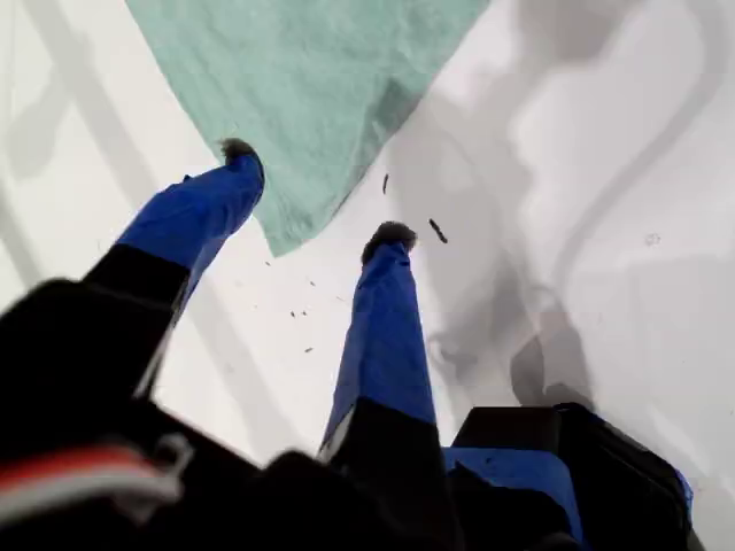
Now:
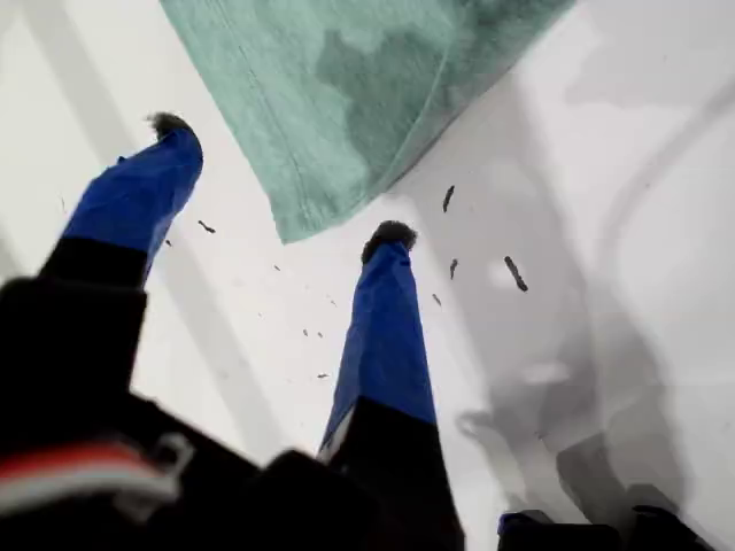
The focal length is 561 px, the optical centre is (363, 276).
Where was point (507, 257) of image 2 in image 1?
[430, 220]
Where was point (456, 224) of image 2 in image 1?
[395, 199]
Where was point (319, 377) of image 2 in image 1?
[306, 351]
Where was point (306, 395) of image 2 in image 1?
[292, 372]
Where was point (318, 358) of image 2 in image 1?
[305, 335]
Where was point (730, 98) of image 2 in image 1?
[556, 79]
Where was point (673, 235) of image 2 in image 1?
[540, 179]
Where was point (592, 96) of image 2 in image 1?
[472, 92]
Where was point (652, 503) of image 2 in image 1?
[570, 403]
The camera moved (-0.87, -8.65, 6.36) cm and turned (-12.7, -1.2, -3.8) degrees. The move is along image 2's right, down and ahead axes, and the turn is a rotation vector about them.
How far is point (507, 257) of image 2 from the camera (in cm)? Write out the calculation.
Same point in image 1: (430, 220)
Lens distortion: small
Corrected for the turn = (430, 220) rotated by (12.7, 1.2, 3.8) degrees = (454, 94)
Parallax in y = 94 − 257 = -163 px
Pixels from centre = 94 − 276 = -182 px
Depth = (focal length × move down − pixels from centre × move ahead) / parallax = (561 × (-8.65) − (-182) × 6.36) / (-163) = (-4852.65 − (-1157.52)) / (-163) = -3695.13 / (-163) = 22.7 cm
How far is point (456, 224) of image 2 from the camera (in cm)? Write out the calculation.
Same point in image 1: (395, 199)
Lens distortion: small
Corrected for the turn = (395, 199) rotated by (12.7, 1.2, 3.8) degrees = (419, 69)
Parallax in y = 69 − 224 = -155 px
Pixels from centre = 69 − 276 = -207 px
Depth = (focal length × move down − pixels from centre × move ahead) / parallax = (561 × (-8.65) − (-207) × 6.36) / (-155) = (-4852.65 − (-1316.52)) / (-155) = -3536.13 / (-155) = 22.8 cm
